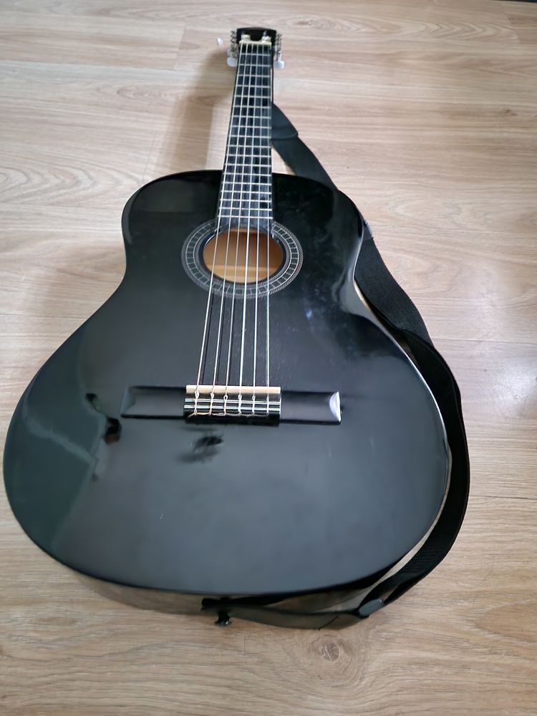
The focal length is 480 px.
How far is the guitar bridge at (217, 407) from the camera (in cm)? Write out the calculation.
Edge pixels: (123, 400), (340, 407)
Real span: about 18.5 cm
Span in the image = sqrt((340 - 123)^2 + (407 - 400)^2) = 217 px
Distance = focal length * real span / span in the image = 480 * 18.5 / 217 = 40.9 cm
